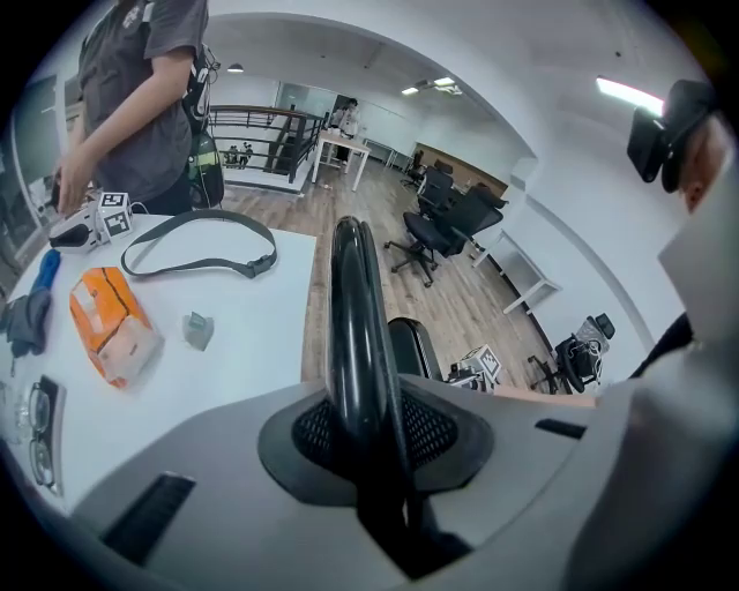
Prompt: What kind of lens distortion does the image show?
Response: Wide-angle fisheye distortion

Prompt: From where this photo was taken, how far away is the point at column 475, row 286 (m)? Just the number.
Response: 2.12

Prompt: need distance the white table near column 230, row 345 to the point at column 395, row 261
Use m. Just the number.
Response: 1.73

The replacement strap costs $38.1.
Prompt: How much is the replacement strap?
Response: The replacement strap costs $38.1.

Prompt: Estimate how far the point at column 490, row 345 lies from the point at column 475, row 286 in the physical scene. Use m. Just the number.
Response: 0.89

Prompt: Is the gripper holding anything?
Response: Nothing visible

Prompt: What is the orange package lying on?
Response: The orange package is lying on the white table.

